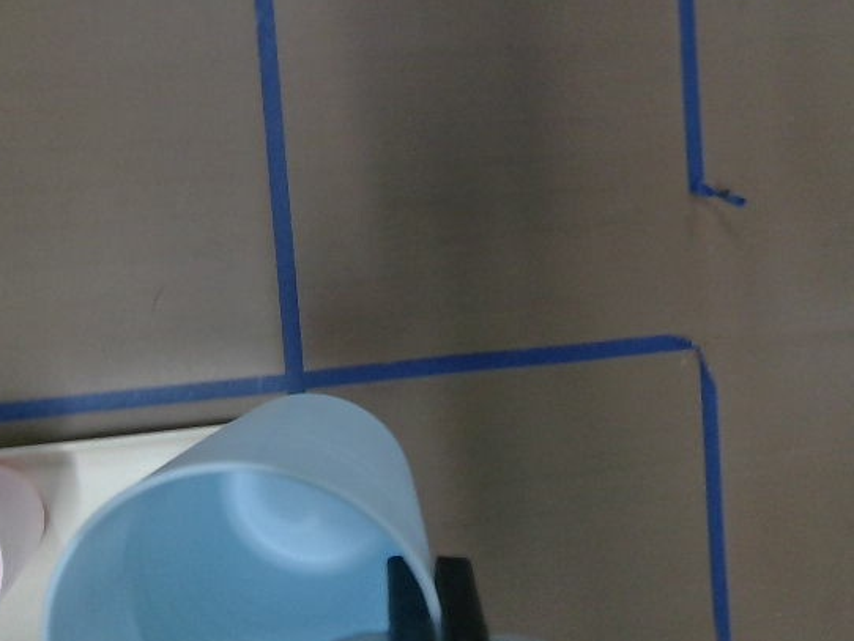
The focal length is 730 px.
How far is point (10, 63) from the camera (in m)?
0.38
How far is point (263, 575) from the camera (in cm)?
20.3
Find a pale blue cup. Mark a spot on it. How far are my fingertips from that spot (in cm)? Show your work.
Where the fingertips would meet: at (438, 601), depth ≈ 16.0 cm
Pale blue cup: at (243, 556), depth ≈ 20.3 cm
Ahead = object depth − fingertip depth = 20.3 − 16.0 = 4.3 cm
Right of the fingertips ≈ -5.1 cm
Down from the fingertips ≈ 0.3 cm
Distance = √(ahead² + right² + down²) = √(4.3² + (-5.1)² + 0.3²) = 6.7 cm
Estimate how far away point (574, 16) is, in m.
0.41
